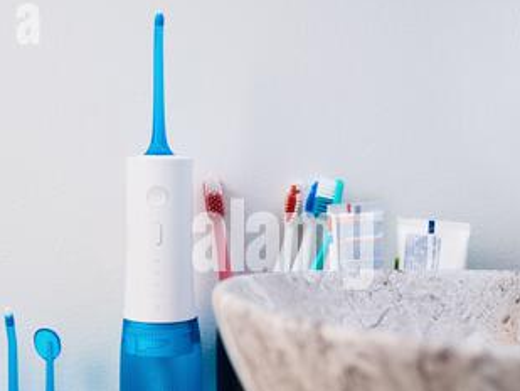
Question: From where this photo was taken, how far away is the white flosser handle at [159, 240]? Roughly is fine.
Answer: roughly 75 cm

Question: From where this photo was taken, how far away is the white toothbrush at [290, 230]? Roughly is fine.
Answer: roughly 81 cm

Question: Planning a pinch grasp on the white flosser handle at [159, 240]: how wide is it? Roughly is fine.
Answer: roughly 4 cm

Question: How much length does the white flosser handle at [159, 240] have? Roughly is fine.
Answer: roughly 10 cm

